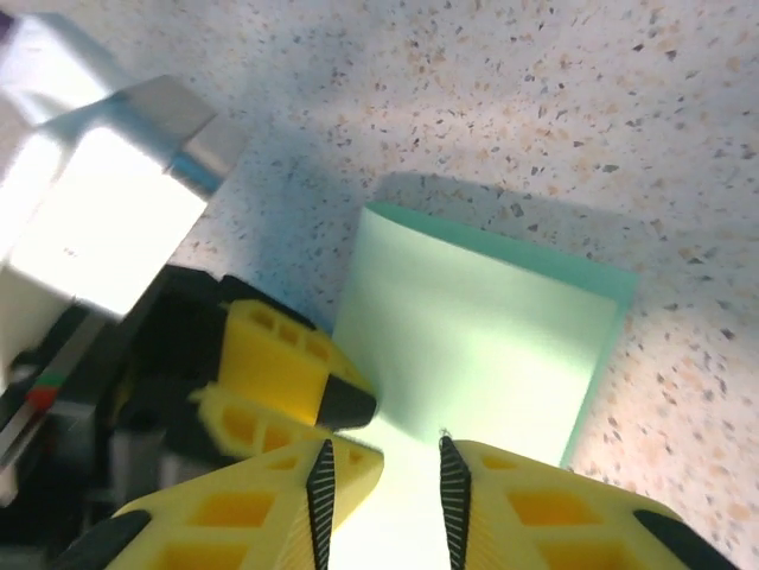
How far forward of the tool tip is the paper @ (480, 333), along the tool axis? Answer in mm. 56
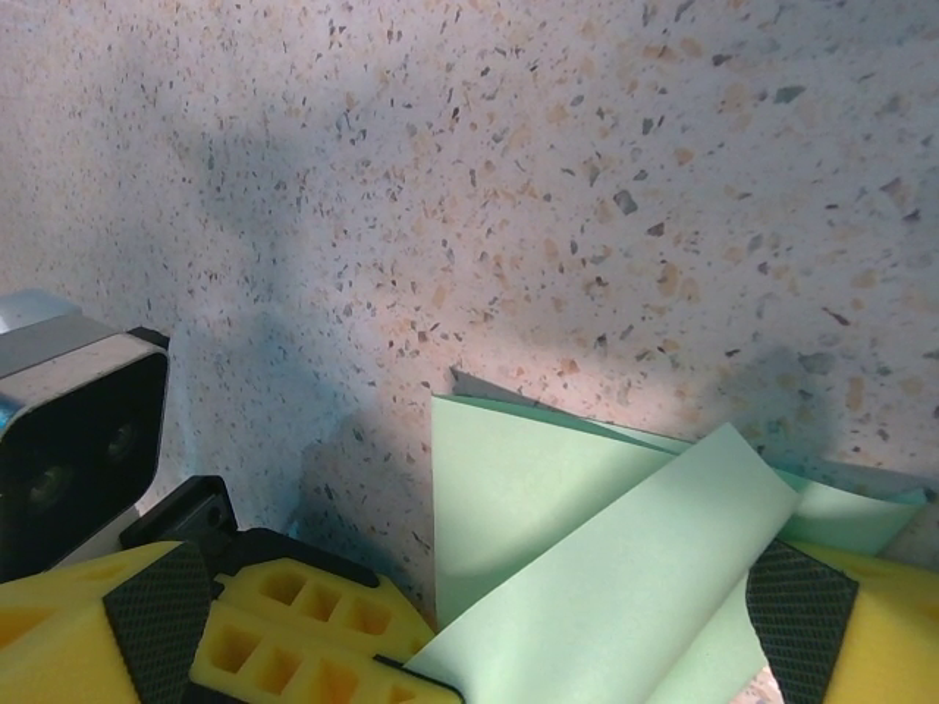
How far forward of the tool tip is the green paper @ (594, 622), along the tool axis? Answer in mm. 5
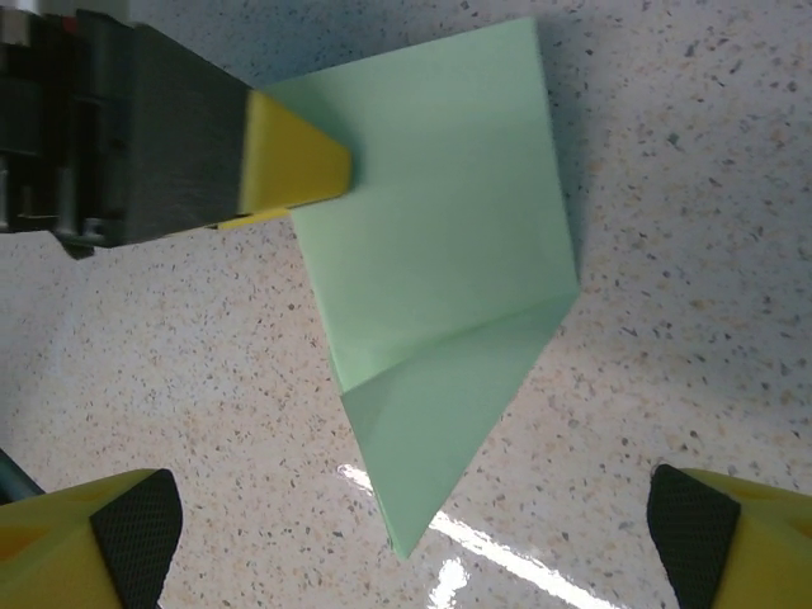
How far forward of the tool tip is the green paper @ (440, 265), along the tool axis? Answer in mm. 97
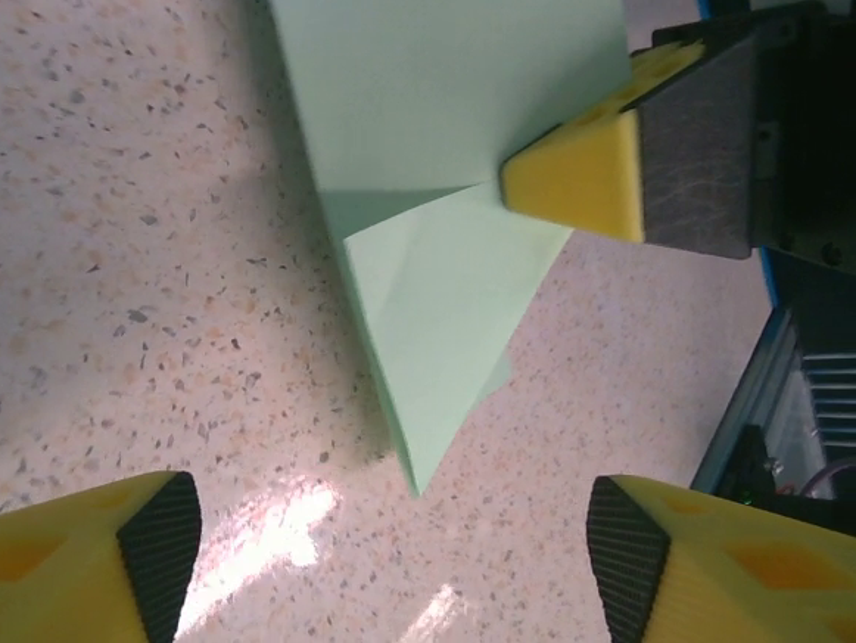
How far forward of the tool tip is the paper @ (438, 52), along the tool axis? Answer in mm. 102
